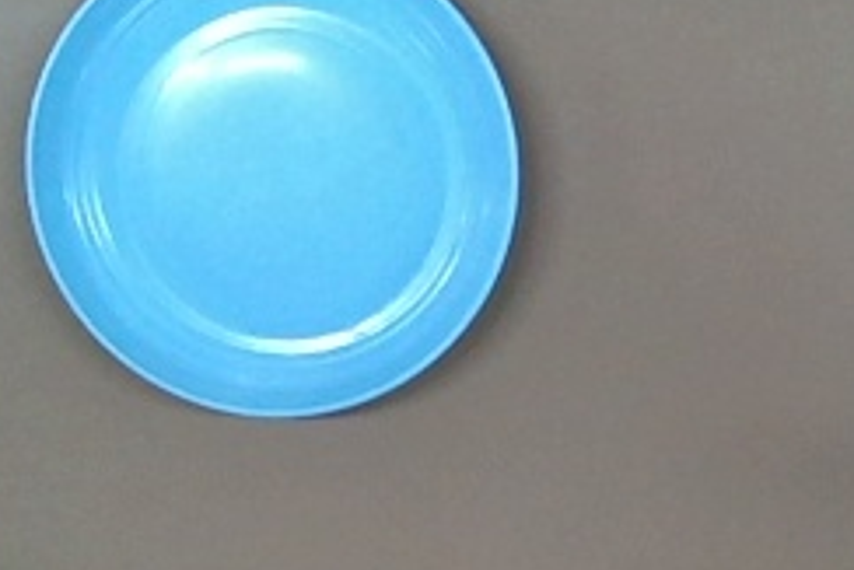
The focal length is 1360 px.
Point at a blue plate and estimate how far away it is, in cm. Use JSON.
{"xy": [271, 141], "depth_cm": 55.9}
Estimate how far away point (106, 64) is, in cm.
54.8
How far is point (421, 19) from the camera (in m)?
0.55
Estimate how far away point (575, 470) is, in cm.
58.5
